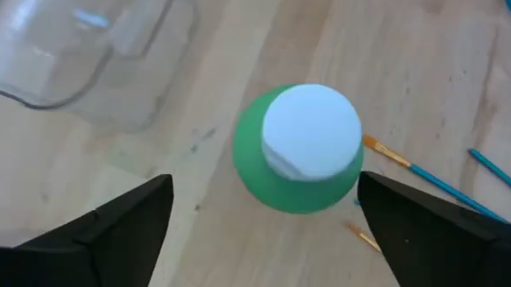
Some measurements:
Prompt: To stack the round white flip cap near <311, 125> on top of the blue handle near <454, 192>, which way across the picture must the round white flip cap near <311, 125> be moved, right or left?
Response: right

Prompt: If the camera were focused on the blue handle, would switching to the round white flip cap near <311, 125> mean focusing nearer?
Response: yes

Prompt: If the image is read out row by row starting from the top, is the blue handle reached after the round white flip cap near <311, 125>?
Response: yes

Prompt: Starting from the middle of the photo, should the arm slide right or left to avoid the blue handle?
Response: left

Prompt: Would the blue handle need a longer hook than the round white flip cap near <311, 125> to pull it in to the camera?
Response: yes

